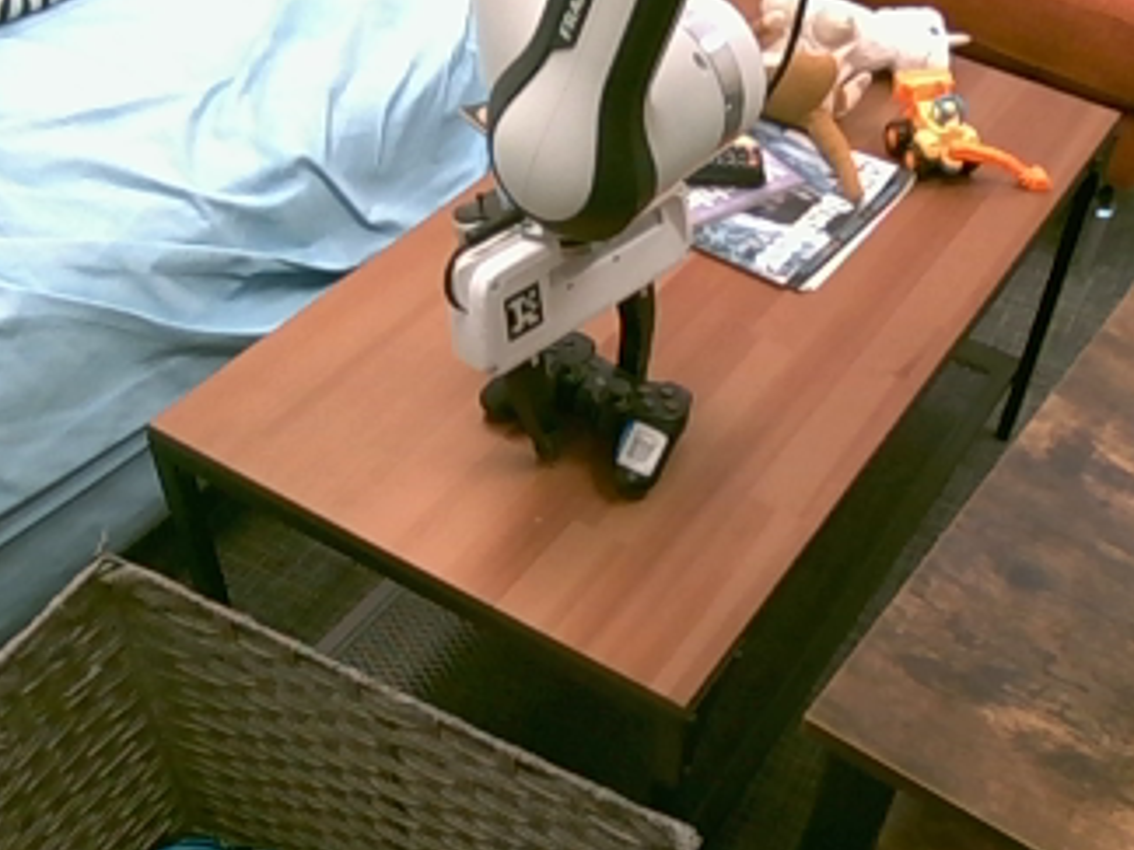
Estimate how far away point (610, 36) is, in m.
0.670
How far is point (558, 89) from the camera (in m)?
0.694
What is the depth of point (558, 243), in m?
0.876
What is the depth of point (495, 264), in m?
0.848
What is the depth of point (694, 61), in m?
0.740
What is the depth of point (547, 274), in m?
0.884
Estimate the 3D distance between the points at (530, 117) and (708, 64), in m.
0.108
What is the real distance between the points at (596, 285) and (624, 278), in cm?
2.7
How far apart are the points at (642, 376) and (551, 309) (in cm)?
13.0
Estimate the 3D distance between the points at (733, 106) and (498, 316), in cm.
20.0
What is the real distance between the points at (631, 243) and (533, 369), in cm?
11.0
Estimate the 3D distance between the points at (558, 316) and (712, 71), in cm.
21.3
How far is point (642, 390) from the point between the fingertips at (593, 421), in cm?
4.4
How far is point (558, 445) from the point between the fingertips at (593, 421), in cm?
4.8
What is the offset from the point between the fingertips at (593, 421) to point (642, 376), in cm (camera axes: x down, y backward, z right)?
-3.4, -0.4, 3.6
